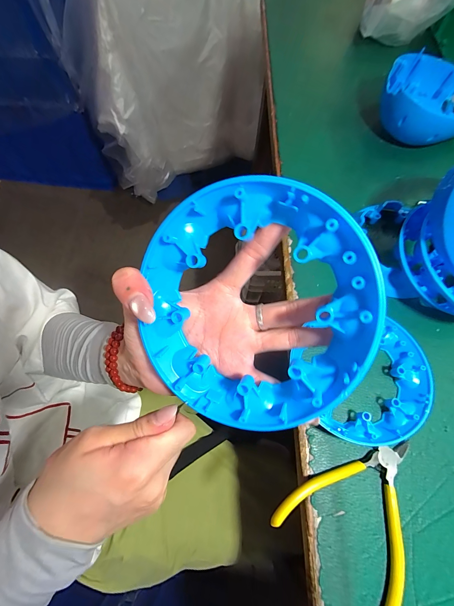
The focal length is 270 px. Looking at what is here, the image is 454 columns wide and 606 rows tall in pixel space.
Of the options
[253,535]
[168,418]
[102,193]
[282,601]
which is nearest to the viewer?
[168,418]

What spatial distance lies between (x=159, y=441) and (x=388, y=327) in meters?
0.265

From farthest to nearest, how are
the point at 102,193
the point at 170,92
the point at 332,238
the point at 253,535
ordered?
the point at 102,193 > the point at 170,92 > the point at 253,535 > the point at 332,238

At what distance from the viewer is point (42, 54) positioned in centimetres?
93.8

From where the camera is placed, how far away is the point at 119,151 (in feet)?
3.278

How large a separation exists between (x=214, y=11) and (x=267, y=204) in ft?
3.502

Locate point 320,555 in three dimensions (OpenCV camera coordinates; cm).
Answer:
(8.1, 22.6, 22.5)

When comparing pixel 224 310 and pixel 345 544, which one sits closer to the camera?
pixel 224 310

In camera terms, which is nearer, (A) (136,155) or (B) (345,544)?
(B) (345,544)

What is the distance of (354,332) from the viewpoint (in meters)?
0.141

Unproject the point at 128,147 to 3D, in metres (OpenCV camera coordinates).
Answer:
(-0.357, -0.542, 0.986)

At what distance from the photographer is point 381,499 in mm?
247

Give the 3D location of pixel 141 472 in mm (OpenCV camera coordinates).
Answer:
(-49, 97, 140)

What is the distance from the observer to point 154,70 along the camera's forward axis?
91.6 centimetres

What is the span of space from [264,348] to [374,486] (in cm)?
19.9

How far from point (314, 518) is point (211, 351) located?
7.79 inches

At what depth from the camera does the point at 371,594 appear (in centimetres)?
21.6

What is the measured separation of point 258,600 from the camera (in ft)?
2.467

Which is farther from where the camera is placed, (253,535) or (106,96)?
(106,96)

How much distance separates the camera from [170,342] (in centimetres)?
17.7

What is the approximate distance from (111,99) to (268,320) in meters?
1.029

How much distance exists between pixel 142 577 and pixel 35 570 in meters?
0.316

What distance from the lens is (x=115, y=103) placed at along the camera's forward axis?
885mm
